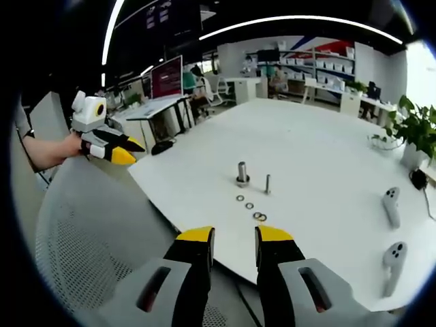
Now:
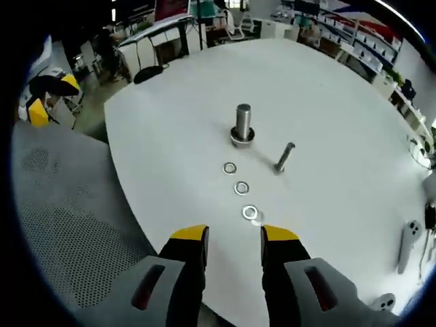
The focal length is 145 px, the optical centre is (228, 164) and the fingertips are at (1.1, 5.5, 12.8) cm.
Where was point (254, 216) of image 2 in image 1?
[263, 218]
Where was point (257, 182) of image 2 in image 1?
[257, 201]
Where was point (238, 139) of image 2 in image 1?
[241, 182]
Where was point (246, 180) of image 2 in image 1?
[251, 202]
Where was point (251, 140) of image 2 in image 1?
[248, 181]
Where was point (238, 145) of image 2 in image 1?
[242, 185]
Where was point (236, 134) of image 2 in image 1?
[240, 179]
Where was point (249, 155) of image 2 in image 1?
[249, 189]
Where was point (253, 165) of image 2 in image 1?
[253, 193]
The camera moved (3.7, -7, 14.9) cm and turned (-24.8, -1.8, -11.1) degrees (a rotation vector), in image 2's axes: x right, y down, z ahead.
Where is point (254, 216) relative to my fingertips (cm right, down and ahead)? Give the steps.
Match in image 1: (263, 218)
Lens distortion: small
Corrected for the turn = (263, 218) rotated by (24.8, 1.8, 11.1) degrees = (261, 159)
Parallax in y = 159 − 216 = -57 px
Pixels from centre = 159 − 164 = -5 px
Depth = (focal length × move down − pixels from centre × move ahead) / parallax = (145 × (-7) − (-5) × 14.9) / (-57) = (-1015 − (-74.5)) / (-57) = -940.5 / (-57) = 16.5 cm
Right of the camera ≈ 3.2 cm
Down from the camera ≈ 6.4 cm
From the fingertips = (right, down, depth) − fingertips = (3.2, 6.4, 16.5) − (1.1, 5.5, 12.8) = (2.1, 0.9, 3.7) cm
Between the fingers? no
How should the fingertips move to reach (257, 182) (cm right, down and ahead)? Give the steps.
Match in image 1: (257, 201)
Lens distortion: small
Corrected for the turn = (257, 201) rotated by (24.8, 1.8, 11.1) degrees = (260, 143)
Parallax in y = 143 − 182 = -39 px
Pixels from centre = 143 − 164 = -21 px
Depth = (focal length × move down − pixels from centre × move ahead) / parallax = (145 × (-7) − (-21) × 14.9) / (-39) = (-1015 − (-312.9)) / (-39) = -702.1 / (-39) = 18.0 cm
Right of the camera = (x − centre x) × depth / focal length = (257 − 228) × 18.0 / 145 = 3.6 cm
Down from the camera = (y − centre y) × depth / focal length = (182 − 164) × 18.0 / 145 = 2.2 cm
From the fingertips = (right, down, depth) − fingertips = (3.6, 2.2, 18.0) − (1.1, 5.5, 12.8) = (2.5, -3.3, 5.2) cm
Between the fingers? no
